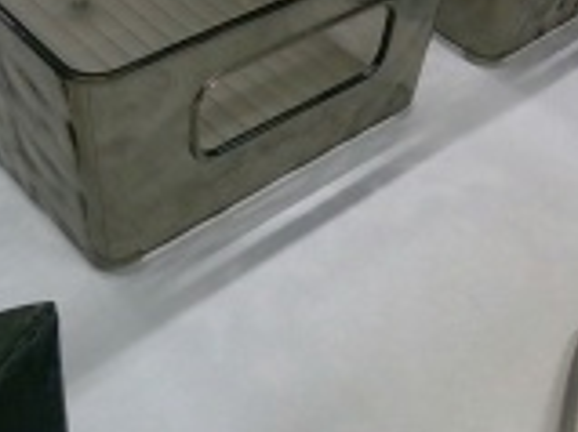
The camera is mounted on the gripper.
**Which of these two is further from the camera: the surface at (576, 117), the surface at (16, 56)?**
surface at (576, 117)

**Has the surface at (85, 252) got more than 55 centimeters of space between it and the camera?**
No.

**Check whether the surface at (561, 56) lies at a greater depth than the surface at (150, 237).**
Yes.

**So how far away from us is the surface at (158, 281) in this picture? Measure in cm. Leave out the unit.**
24.8

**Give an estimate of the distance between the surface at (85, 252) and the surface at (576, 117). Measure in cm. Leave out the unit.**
20.5

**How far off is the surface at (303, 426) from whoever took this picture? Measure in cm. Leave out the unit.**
21.8

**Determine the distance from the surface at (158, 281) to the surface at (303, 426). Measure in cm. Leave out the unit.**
6.7

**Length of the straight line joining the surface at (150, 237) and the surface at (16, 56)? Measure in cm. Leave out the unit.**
6.7

